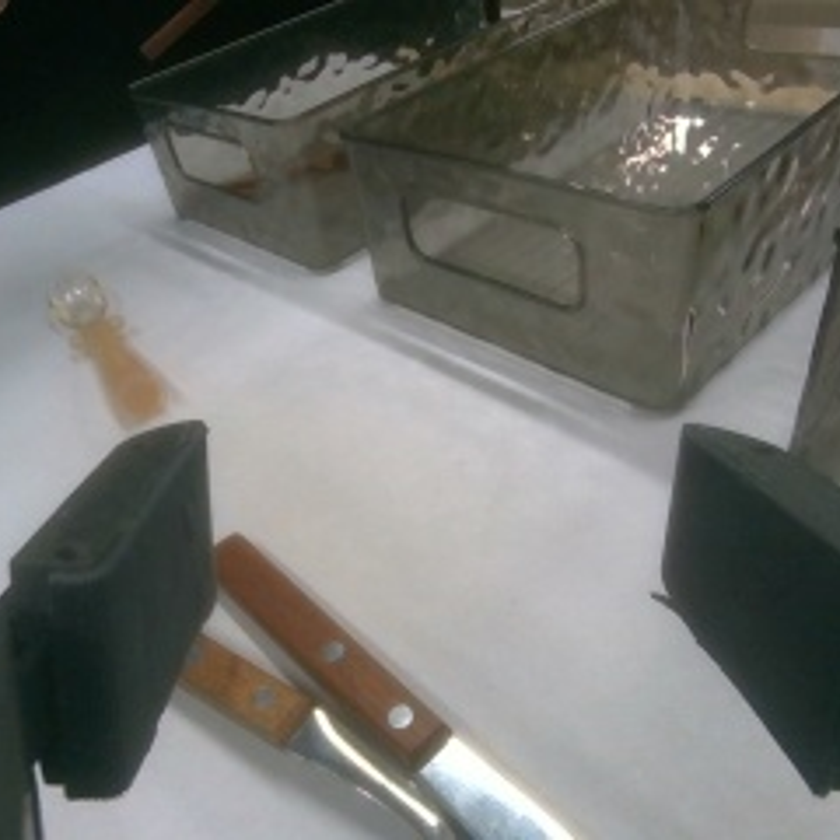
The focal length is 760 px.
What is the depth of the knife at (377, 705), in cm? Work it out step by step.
True size ≈ 1.3 cm
Edges: (361, 724), (399, 682)
Apparent size = √((399 − 361)² + (724 − 682)²) = 57 px
Distance = focal length × true size / apparent size = 760 × 1.3 / 57 = 17.3 cm
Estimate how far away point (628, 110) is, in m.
0.44
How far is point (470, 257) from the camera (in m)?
0.36
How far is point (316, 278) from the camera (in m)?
0.37
